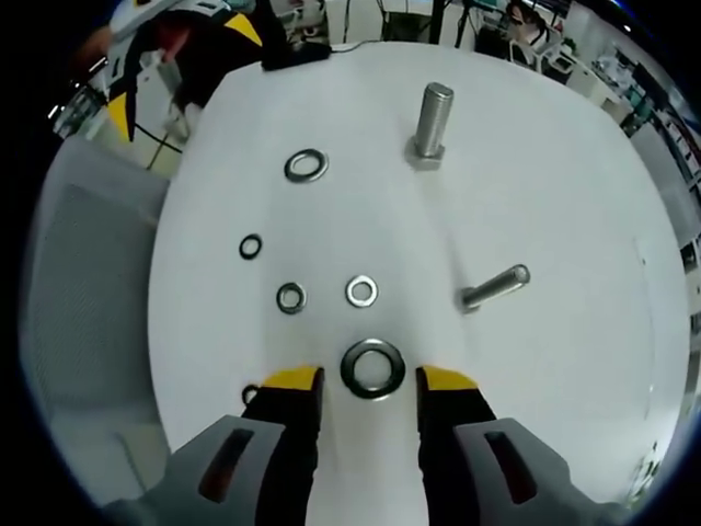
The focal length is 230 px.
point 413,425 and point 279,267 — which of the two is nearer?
point 413,425

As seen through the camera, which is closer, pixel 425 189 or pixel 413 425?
pixel 413 425

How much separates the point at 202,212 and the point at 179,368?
12.9cm

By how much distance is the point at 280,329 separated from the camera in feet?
0.431

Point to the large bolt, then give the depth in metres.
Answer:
[433,123], 0.124 metres

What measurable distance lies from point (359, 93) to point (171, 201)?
22.8 centimetres

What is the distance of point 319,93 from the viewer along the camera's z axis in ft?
0.674

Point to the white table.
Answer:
(570, 197)

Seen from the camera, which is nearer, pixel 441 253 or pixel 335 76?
pixel 441 253

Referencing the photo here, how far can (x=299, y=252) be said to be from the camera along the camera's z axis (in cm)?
14.6

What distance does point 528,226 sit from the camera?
0.481 feet

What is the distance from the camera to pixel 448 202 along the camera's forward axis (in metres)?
0.154

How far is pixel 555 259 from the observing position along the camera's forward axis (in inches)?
5.41

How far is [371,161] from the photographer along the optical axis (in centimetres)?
16.7

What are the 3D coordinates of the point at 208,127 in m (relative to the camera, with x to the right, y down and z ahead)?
(-0.185, -0.174, 0.204)

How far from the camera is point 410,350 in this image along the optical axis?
0.410 feet

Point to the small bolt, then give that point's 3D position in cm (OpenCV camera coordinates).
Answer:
(495, 287), at (6.2, 0.9, 9.3)

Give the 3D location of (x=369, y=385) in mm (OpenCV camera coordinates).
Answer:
(6, 66, 120)

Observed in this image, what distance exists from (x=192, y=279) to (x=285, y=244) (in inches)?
3.20

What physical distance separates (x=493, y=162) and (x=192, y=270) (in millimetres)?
266
